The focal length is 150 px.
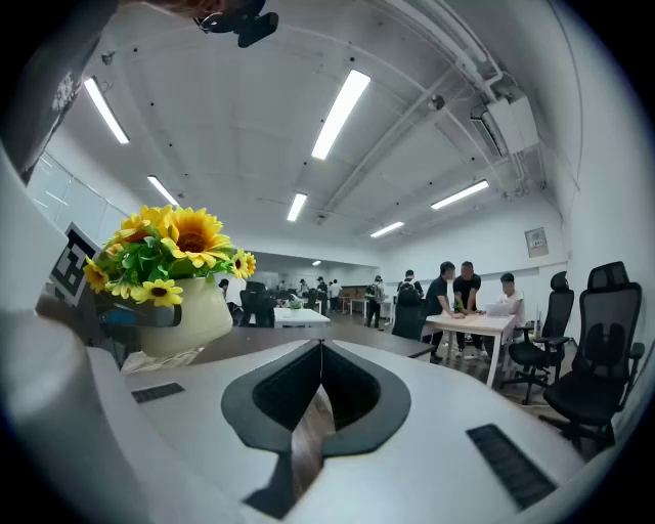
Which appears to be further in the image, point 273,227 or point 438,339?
point 273,227

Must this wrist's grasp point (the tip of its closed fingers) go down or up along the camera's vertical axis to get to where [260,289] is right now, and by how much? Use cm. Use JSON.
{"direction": "down", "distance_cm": 33.2}

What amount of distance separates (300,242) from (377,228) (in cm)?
264.5

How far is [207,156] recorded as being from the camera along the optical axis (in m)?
2.27

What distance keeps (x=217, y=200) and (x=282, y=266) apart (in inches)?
121.08

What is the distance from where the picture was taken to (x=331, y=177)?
309.9 centimetres

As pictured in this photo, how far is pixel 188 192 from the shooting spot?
10.452ft

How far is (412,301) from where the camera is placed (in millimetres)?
1553

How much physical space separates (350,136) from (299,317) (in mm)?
2764

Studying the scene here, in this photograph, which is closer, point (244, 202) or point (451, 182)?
point (451, 182)

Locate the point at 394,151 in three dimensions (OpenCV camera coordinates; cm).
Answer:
(118.4, -195.1, 222.7)

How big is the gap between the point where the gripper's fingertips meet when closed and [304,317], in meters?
1.70

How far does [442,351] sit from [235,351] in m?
3.20

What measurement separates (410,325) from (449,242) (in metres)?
3.39

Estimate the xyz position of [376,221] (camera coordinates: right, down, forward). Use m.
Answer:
(1.584, -1.352, 4.728)

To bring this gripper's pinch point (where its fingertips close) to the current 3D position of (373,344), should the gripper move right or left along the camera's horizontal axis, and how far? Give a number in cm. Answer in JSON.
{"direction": "right", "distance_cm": 29.4}

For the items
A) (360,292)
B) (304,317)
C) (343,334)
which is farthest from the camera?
(360,292)

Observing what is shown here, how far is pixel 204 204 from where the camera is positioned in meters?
3.80

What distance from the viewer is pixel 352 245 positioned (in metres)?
5.39

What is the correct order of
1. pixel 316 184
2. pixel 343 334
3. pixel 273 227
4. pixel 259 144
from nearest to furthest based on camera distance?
pixel 343 334
pixel 259 144
pixel 316 184
pixel 273 227

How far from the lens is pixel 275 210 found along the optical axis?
4.35 metres

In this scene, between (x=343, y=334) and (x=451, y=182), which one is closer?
(x=343, y=334)

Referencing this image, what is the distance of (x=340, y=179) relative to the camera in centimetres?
313.1

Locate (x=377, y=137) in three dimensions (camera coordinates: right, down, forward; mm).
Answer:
(811, -2027, 2015)

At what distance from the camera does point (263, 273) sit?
538.4 centimetres

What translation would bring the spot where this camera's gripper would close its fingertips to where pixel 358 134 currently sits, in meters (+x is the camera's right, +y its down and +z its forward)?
(0.516, -2.104, 1.903)

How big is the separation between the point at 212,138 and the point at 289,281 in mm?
4712
